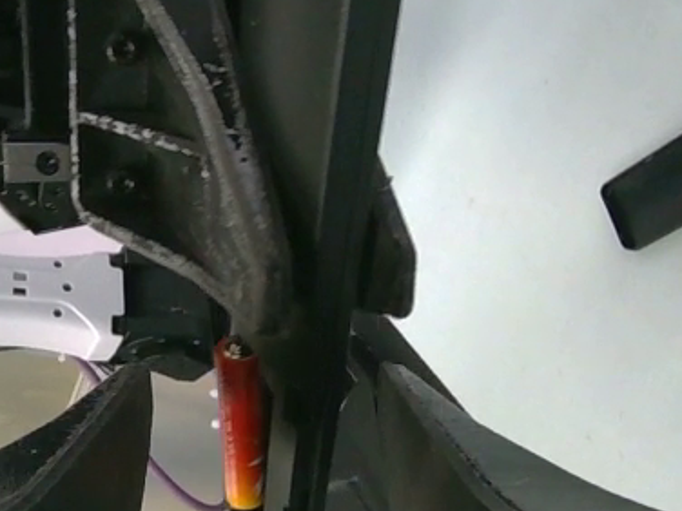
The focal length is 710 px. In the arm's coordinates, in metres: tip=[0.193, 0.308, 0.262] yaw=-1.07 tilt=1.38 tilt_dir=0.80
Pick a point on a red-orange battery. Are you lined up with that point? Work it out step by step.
Red-orange battery: pixel (238, 370)
Spot straight below the gripper: (263, 372)
Offset right in the image ≈ 0.004 m
Offset up in the image ≈ -0.001 m
Image right, in the arm's axes = (cos(yaw), sin(yaw)) = (cos(-1.07), sin(-1.07)) = (0.480, -0.877)
Image up, in the arm's axes = (-sin(yaw), cos(yaw)) = (0.877, 0.480)
Move = offset right × image right + offset up × image up = 0.004 × (0.480, -0.877) + (-0.001) × (0.877, 0.480) = (0.001, -0.004) m
Target = tip + move = (0.193, 0.308) + (0.001, -0.004) = (0.194, 0.304) m
Length of the move = √(0.001² + (-0.004)²) = 0.004 m
Lined up (within 0.02 m)? 0.004 < 0.02, so yes
